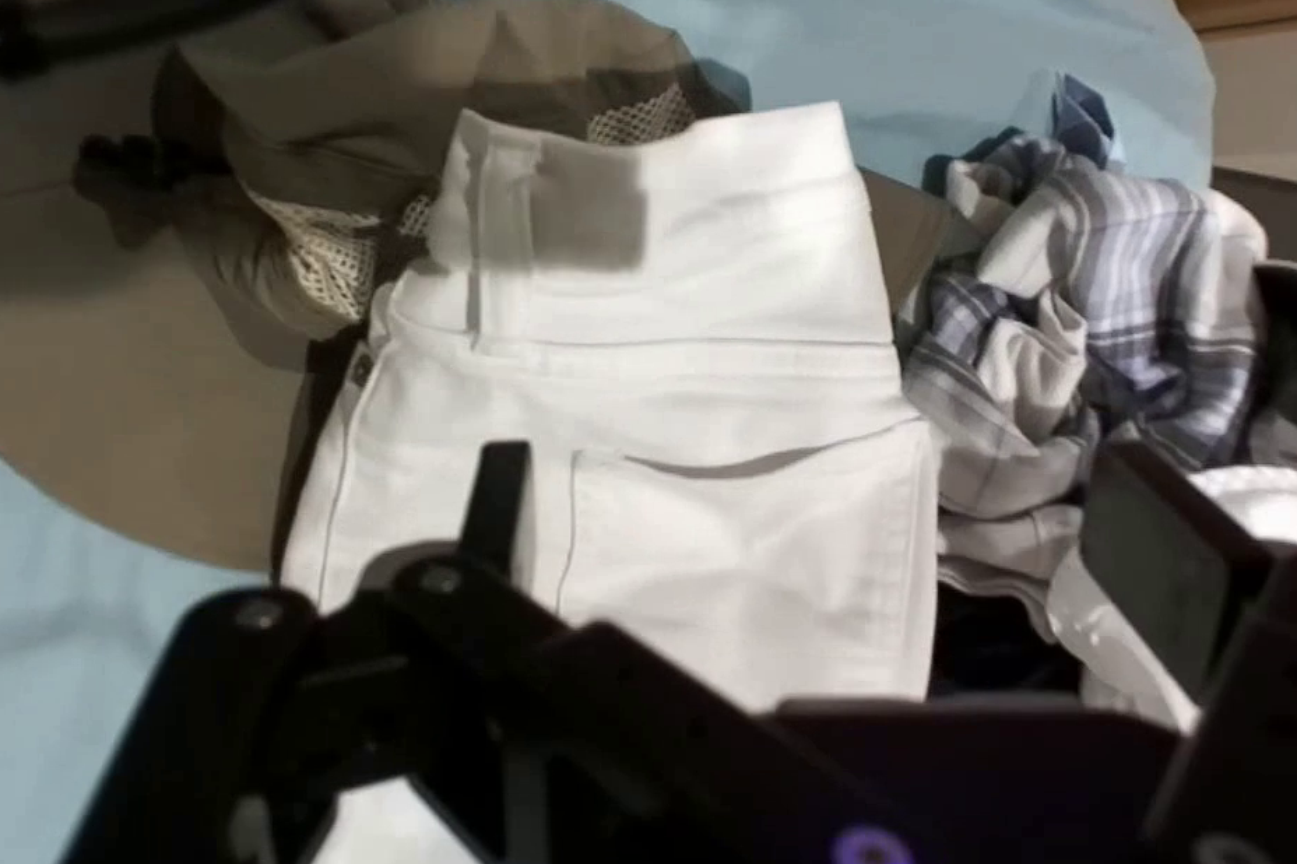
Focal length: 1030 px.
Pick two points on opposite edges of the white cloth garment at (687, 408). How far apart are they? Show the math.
True span ~ 19.4 cm
Opposite edges: (329, 418), (907, 403)
Span in the image = sqrt((907 - 329)**2 + (418 - 403)**2) = 578 px
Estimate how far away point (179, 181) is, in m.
0.29
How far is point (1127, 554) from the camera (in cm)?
14.9
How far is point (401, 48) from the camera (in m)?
0.28
